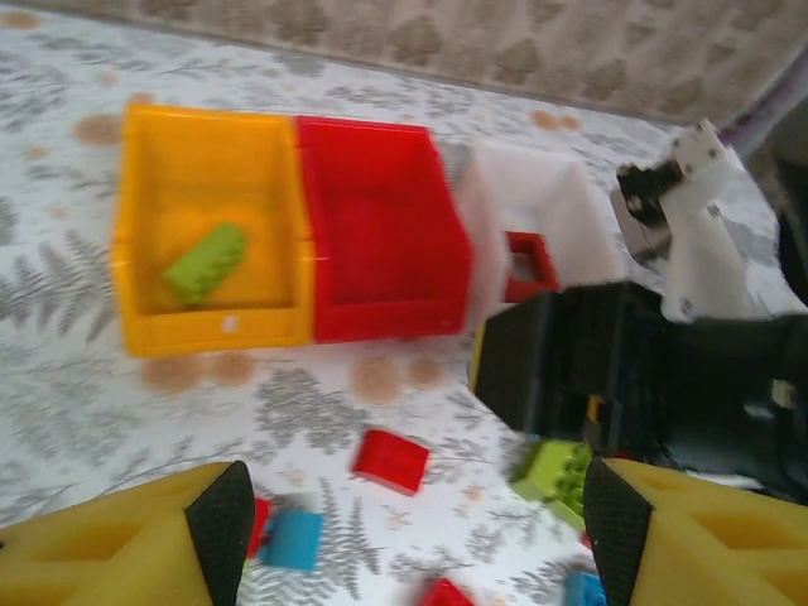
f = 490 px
If someone assumed the lime green lego at 215,258 was exactly as large as the yellow container at 200,169, would they overestimate or underestimate the size of the lime green lego at 215,258?
Overestimate
To correct an aim that landed on the lime green lego at 215,258 when the red oblong plastic brick at 392,460 was the target, which way in the image should it move, right or left?
Right
If the lime green lego at 215,258 were nudged slightly to the left in the image, would the gap between it and the red oblong plastic brick at 392,460 in the photo shrink?
No
Is it a mistake to try to cover the yellow container at 200,169 with a cloth cut exactly to the outline of the lime green lego at 215,258?
Yes
